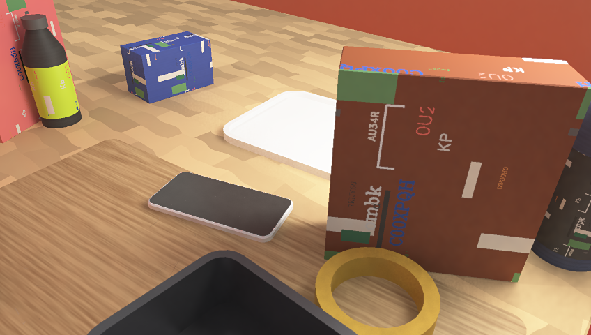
Operator: For the log: distance between the bottle at 49,74 and the phone at 223,206? No need to be exact.
Robot: About 33cm.
Operator: Quick one: depth of the box at 167,65? No need to be exact.
Robot: About 72cm.
Operator: Which has the larger depth value, the phone at 223,206 or the bottle at 49,74?
Robot: The bottle.
Operator: Compute the depth of the surface at 150,224 in camera coordinates. No need to be exact.
Robot: About 47cm.
Operator: Estimate, in the real 3D scene, the distance from the surface at 267,155 to the box at 167,65. No need to be exact.
Robot: About 26cm.
Operator: Which is closer to where the photo was taken from, the surface at 55,45 or the surface at 366,234?
Robot: The surface at 366,234.
